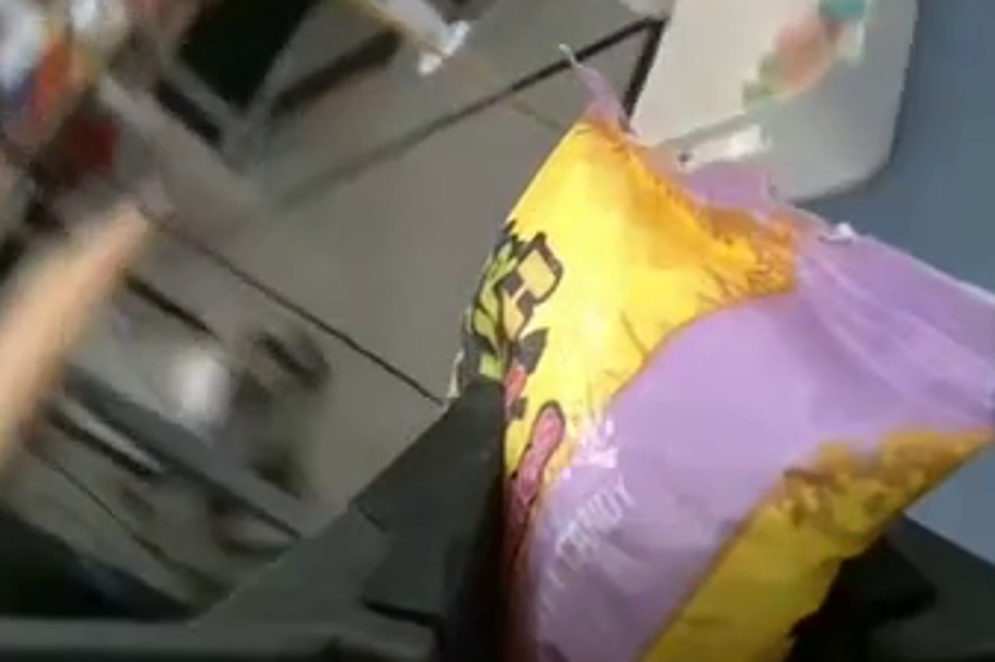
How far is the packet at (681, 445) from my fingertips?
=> 4 centimeters
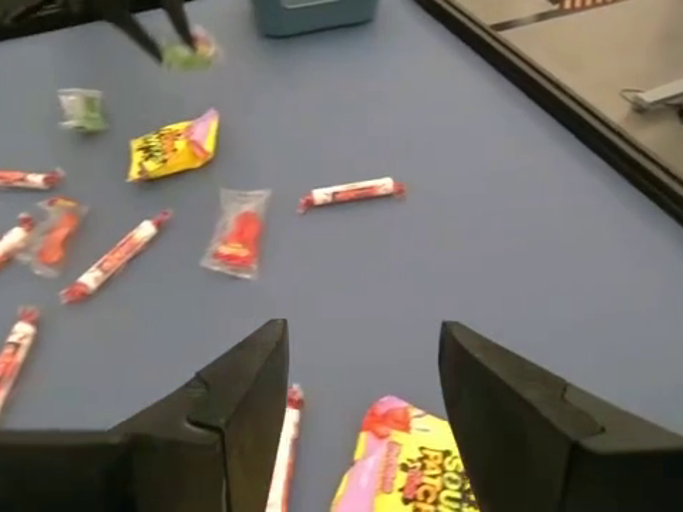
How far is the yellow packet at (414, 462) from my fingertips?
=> 16 centimeters
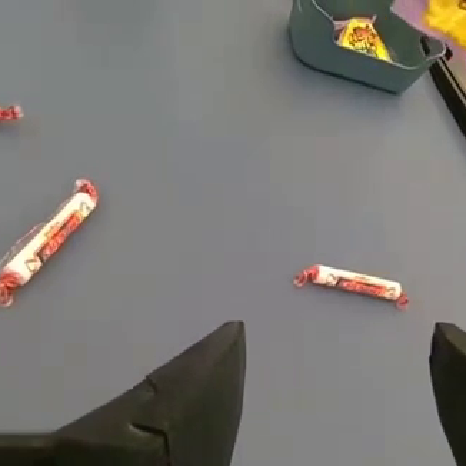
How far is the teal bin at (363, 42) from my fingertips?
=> 44 centimeters
